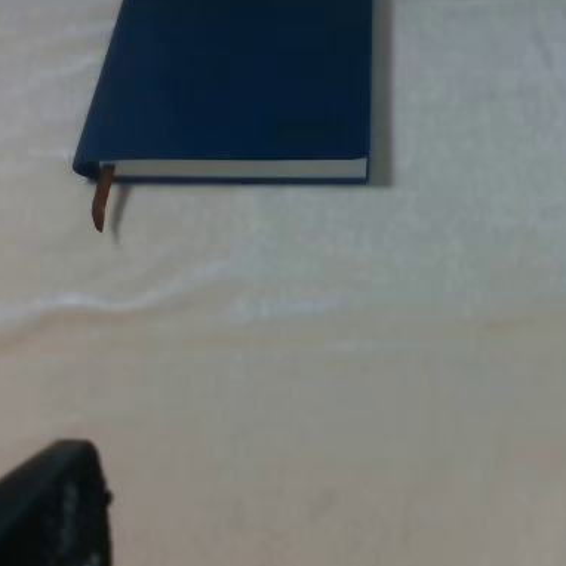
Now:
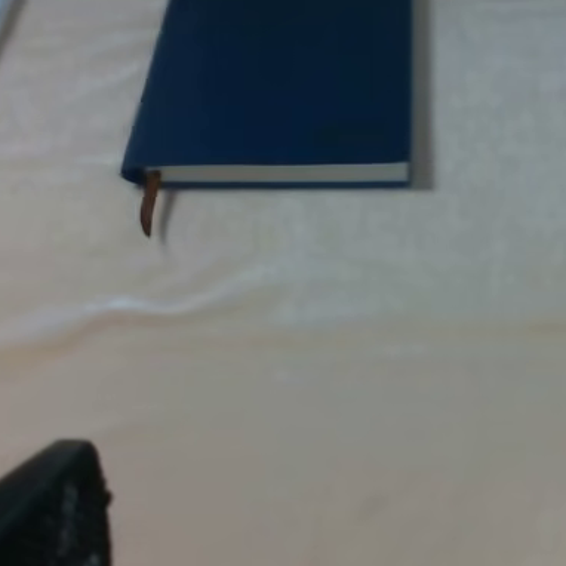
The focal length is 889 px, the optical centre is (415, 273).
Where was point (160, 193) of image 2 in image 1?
[113, 187]
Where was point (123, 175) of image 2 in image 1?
[75, 169]
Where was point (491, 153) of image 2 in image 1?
[450, 150]
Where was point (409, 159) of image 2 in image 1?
[369, 155]
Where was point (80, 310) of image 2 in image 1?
[29, 306]
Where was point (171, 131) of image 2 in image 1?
[125, 124]
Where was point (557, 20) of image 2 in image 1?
[518, 18]
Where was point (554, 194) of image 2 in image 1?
[513, 193]
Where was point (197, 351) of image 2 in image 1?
[150, 348]
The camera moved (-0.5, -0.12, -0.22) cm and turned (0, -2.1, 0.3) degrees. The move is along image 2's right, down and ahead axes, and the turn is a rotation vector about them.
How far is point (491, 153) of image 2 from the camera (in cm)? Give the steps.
Match in image 1: (450, 150)
Lens distortion: small
With the camera's turn undone = (450, 150) rotated by (0, 2.1, -0.3) degrees = (482, 149)
Disparity in x = 482 - 491 = -9 px, too small to triangulate
Estimated depth ≈ 51.2 cm
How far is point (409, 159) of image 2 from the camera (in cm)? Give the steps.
Match in image 1: (369, 155)
Lens distortion: small
With the camera's turn undone = (369, 155) rotated by (0, 2.1, -0.3) degrees = (401, 155)
Disparity in x = 401 - 409 = -8 px, too small to triangulate
Estimated depth ≈ 48.6 cm
